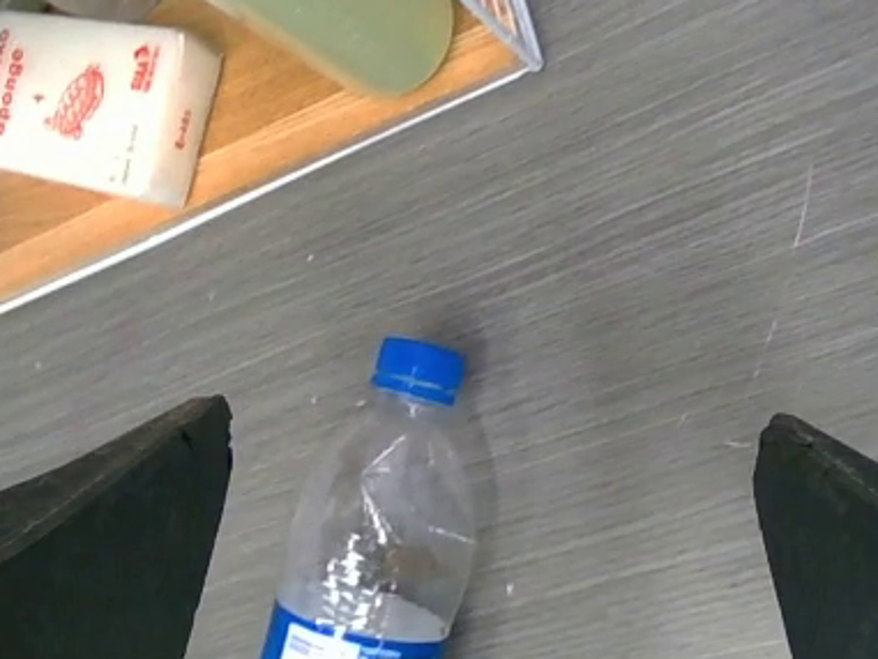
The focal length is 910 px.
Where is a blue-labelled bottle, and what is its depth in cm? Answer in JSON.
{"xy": [358, 653], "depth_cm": 28.5}
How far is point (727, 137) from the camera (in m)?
0.309
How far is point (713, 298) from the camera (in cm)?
30.5
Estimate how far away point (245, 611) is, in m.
0.361
